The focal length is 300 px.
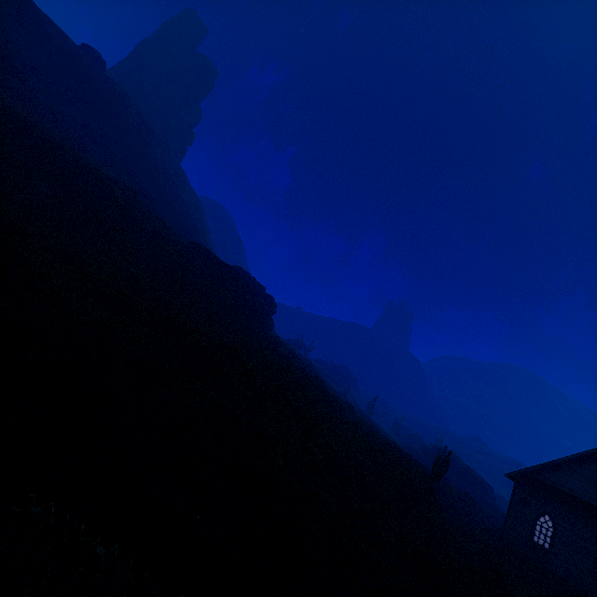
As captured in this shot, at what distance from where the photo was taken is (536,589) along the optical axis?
16359 mm

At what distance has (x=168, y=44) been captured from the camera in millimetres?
60062

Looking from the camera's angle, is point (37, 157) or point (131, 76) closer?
point (37, 157)

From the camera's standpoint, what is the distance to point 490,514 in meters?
33.7

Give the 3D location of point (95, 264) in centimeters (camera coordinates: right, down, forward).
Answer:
(-1177, -197, 1731)

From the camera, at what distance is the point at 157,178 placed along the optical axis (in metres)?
47.8

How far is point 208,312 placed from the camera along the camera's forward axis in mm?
25547

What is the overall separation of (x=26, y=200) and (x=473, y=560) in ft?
104

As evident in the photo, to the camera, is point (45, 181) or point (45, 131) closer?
point (45, 181)

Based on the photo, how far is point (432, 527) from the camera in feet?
52.9

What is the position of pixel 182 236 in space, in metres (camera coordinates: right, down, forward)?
(-17.39, -9.29, 44.69)

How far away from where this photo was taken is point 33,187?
60.2ft

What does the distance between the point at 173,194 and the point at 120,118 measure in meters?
12.4

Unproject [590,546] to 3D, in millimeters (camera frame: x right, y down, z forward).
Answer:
(17563, 14921, 17984)

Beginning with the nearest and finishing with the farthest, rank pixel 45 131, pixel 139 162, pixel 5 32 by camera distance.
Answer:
pixel 45 131, pixel 5 32, pixel 139 162

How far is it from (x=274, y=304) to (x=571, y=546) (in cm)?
3817

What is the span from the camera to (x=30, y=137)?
69.0 ft

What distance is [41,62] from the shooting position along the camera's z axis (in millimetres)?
32844

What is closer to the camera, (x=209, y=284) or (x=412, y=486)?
(x=412, y=486)

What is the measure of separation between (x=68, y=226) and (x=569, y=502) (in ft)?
121

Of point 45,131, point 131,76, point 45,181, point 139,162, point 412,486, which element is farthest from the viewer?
point 131,76

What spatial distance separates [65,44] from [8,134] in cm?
2844

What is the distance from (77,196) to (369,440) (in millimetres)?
28117
